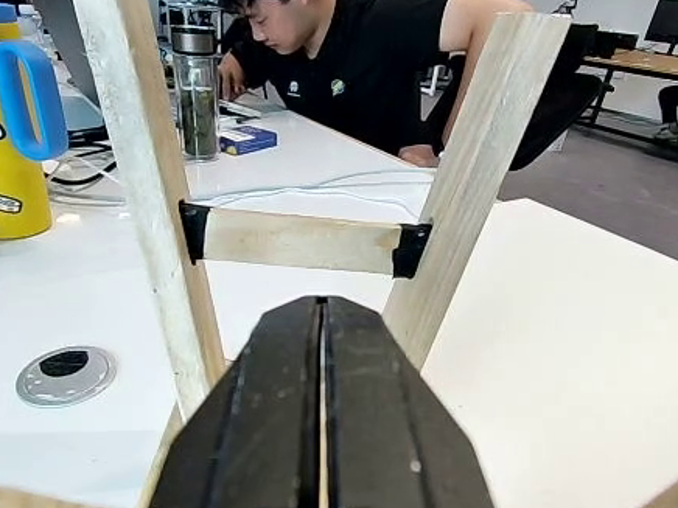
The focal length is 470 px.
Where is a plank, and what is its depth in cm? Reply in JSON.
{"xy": [114, 17], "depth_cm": 15.4}
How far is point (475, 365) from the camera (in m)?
0.352
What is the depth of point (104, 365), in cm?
31.6
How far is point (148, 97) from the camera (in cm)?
18.2
